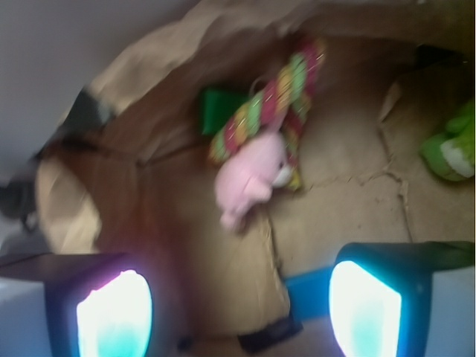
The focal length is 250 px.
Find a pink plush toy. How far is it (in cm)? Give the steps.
Position in the image: (247, 178)
Opposite edges: (221, 207), (284, 144)
Span in the image = sqrt((284 - 221)^2 + (207 - 144)^2) = 89 px
Real span: about 6.1 cm
Depth = focal length * real span / span in the image = 250 * 6.1 / 89 = 17.1 cm
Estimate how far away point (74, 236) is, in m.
0.106
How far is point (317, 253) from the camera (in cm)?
18.3
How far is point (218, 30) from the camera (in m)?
0.105
